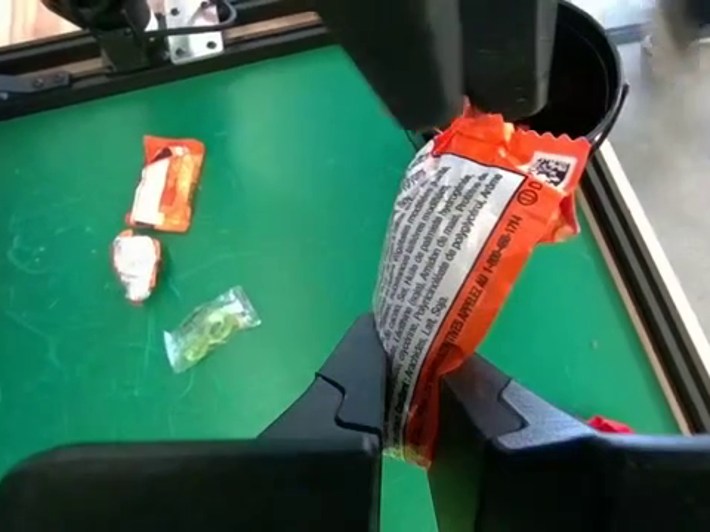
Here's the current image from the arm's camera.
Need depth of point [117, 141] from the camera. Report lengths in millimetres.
~454 mm.

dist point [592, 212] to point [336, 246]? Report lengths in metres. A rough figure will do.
~0.22 m.

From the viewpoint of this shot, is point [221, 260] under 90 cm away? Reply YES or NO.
YES.

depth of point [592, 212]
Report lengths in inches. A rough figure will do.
~16 in.

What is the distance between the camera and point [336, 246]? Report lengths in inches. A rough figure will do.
~16 in.

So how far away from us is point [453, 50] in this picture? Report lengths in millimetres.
~76 mm.

